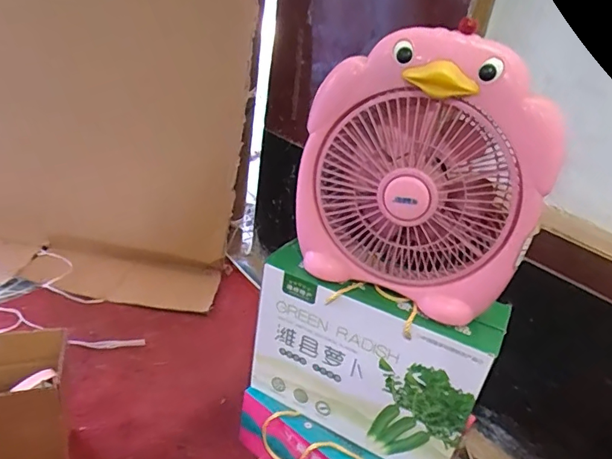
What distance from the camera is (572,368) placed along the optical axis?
0.877m

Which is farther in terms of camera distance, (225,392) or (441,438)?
(225,392)

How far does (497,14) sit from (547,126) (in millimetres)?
376

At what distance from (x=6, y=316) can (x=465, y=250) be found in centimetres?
101.0

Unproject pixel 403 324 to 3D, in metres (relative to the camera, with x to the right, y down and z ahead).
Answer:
(0.136, 0.132, 0.671)

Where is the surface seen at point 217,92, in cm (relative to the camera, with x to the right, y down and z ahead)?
(-18.8, -29.0, 102.0)

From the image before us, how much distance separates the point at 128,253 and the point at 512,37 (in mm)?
1110

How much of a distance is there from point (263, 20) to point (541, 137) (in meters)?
0.726

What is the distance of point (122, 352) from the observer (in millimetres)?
1100

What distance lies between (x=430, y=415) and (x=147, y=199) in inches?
34.23

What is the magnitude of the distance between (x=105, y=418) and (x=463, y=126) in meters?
0.849

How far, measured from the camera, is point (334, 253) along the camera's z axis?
0.721 m

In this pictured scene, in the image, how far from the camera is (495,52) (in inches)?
22.39

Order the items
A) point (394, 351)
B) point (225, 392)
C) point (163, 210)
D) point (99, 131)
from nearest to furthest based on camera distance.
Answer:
point (394, 351) → point (99, 131) → point (225, 392) → point (163, 210)

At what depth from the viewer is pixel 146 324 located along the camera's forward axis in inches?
48.30

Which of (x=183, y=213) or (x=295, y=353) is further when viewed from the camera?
(x=183, y=213)

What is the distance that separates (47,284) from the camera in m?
1.229

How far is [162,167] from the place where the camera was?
3.635ft

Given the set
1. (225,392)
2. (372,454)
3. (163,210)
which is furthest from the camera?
(163,210)

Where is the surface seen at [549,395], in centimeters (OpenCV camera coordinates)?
(45.1, 30.7, 88.9)

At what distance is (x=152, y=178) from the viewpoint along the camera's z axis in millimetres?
1141

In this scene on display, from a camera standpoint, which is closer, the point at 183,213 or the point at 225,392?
the point at 225,392

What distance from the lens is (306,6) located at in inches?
42.97
